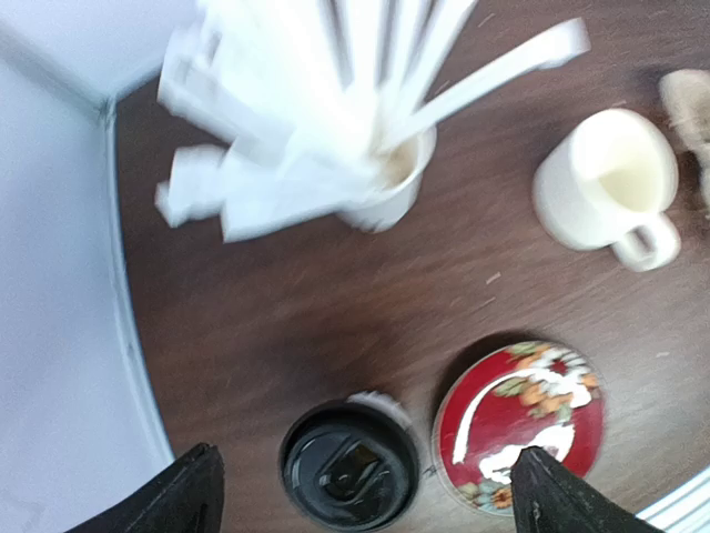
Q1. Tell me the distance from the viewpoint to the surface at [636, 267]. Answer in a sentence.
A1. The depth is 29.5 cm.

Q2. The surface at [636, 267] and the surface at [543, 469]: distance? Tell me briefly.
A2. Best guess: 31.4 cm.

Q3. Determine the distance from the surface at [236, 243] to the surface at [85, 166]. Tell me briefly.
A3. approx 30.2 cm

